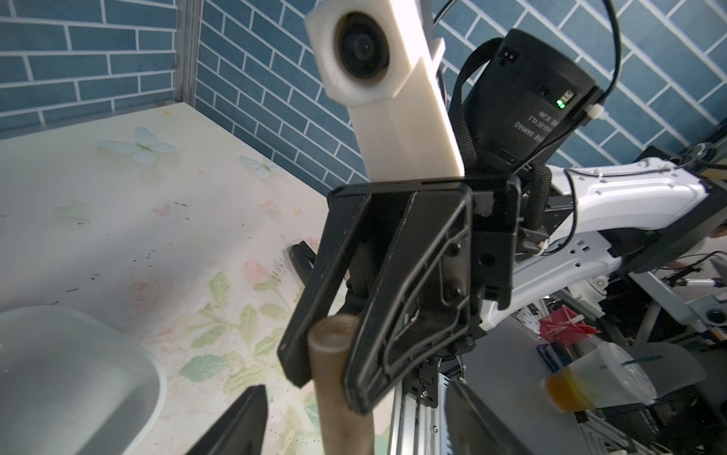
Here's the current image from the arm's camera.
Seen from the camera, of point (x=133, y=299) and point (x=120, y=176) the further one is point (x=120, y=176).
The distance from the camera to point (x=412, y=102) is 99 mm.
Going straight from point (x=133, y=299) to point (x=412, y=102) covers 406 mm.
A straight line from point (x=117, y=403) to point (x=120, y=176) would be 346 mm long.
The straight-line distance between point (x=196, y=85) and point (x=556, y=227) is 820 mm.
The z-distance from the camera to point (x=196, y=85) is 659 mm.
